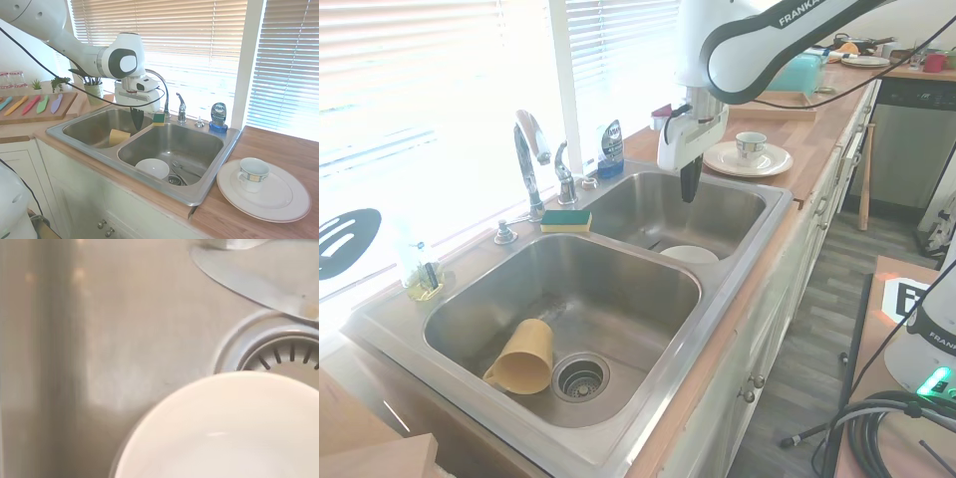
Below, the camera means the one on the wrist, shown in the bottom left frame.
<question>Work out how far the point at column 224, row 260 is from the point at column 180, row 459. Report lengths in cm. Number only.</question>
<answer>16.6</answer>
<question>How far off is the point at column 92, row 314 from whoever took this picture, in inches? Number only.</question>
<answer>17.5</answer>
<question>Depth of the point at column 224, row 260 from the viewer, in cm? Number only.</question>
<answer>45.8</answer>
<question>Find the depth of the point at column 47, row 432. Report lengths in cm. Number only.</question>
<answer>42.0</answer>
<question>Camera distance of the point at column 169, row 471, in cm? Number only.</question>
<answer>36.3</answer>
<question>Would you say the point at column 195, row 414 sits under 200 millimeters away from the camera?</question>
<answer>no</answer>
